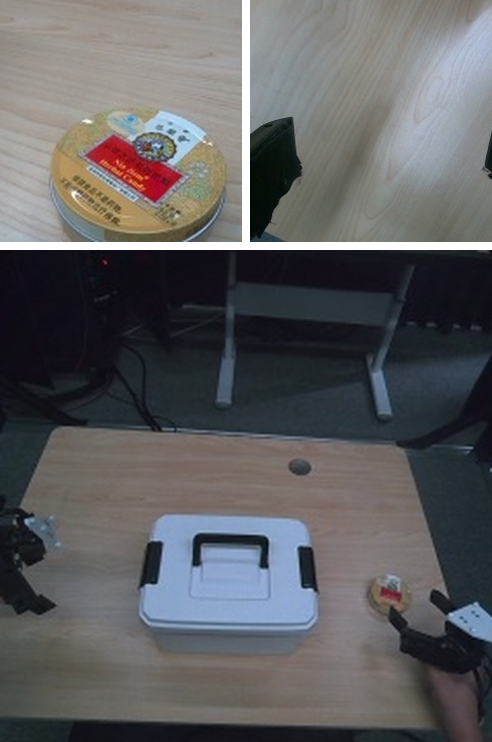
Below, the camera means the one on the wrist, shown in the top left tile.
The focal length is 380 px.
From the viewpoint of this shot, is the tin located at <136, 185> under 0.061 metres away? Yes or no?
No.

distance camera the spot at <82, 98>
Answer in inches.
9.1 inches.

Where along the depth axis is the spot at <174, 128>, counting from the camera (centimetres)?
17.2 centimetres.

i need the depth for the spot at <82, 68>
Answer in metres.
0.257 metres.

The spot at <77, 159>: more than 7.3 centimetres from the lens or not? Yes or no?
Yes.

